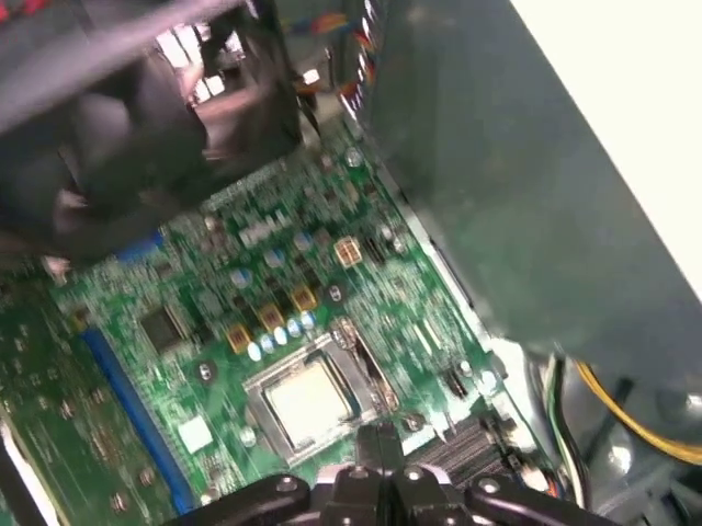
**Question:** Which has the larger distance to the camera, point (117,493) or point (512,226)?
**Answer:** point (117,493)

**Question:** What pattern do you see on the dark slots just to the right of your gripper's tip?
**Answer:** Parallel lines

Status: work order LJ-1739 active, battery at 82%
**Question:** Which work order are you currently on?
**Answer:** LJ-1739

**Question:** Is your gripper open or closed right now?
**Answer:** Closed

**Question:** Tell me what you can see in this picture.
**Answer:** The inside of a computer case, with a green circuit board holding a silver processor, a blurry dark part at the upper left, a large grey metal panel on the right and some coloured wires.

